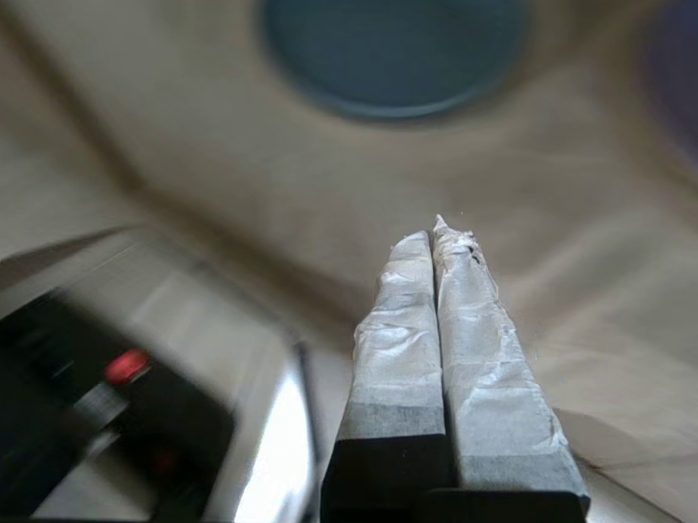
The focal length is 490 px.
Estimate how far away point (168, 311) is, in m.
0.537
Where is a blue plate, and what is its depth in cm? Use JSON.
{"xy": [394, 49], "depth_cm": 36.0}
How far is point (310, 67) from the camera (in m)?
0.367
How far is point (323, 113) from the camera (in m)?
0.369
